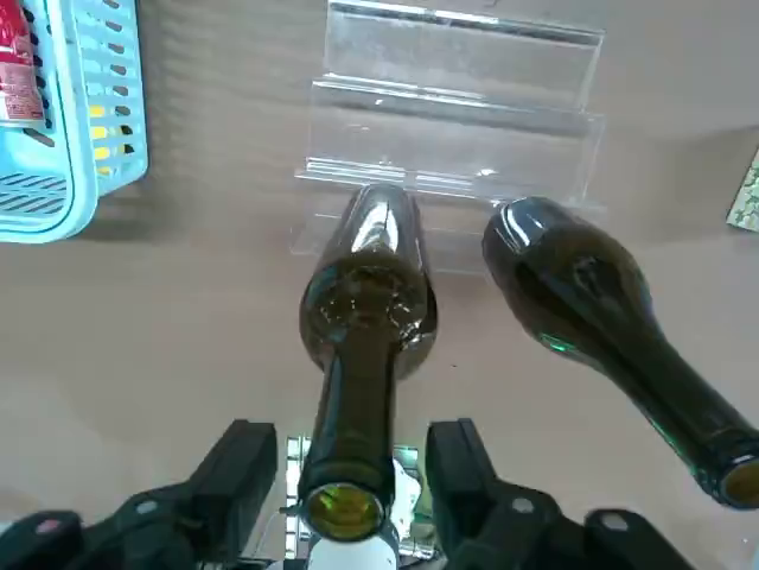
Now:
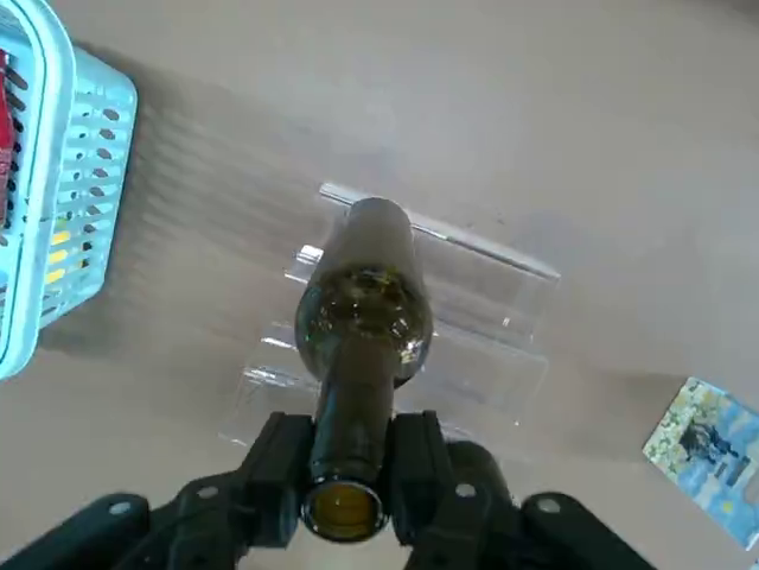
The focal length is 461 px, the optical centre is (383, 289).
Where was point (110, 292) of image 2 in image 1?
[156, 173]
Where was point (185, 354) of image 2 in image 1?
[239, 218]
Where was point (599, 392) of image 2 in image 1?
[669, 164]
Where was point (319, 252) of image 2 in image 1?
[344, 74]
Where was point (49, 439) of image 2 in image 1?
[140, 332]
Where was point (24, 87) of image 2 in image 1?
out of view
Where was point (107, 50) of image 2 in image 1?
out of view
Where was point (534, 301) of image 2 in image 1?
[579, 74]
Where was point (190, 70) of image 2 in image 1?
out of view
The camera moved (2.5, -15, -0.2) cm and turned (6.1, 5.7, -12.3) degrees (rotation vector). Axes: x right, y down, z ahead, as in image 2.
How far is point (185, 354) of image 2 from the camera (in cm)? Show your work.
Same point in image 1: (239, 218)
Lens distortion: small
With the camera's turn undone = (239, 218) rotated by (-6.1, -5.7, 12.3) degrees = (204, 231)
Disparity in y = 231 − 354 = -123 px
Pixels from centre = 231 − 289 = -58 px
Depth = (focal length × move down − pixels from centre × move ahead) ÷ disparity = (461 × (-15) − (-58) × (-0.2)) ÷ (-123) = (-6915 − 11.6) ÷ (-123) = -6926.6 ÷ (-123) = 56.3 cm
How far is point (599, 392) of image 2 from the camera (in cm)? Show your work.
Same point in image 1: (669, 164)
Lens distortion: small
With the camera's turn undone = (669, 164) rotated by (-6.1, -5.7, 12.3) degrees = (619, 275)
Disparity in y = 275 − 392 = -117 px
Pixels from centre = 275 − 289 = -14 px
Depth = (focal length × move down − pixels from centre × move ahead) ÷ disparity = (461 × (-15) − (-14) × (-0.2)) ÷ (-117) = (-6915 − 2.8) ÷ (-117) = -6917.8 ÷ (-117) = 59.1 cm
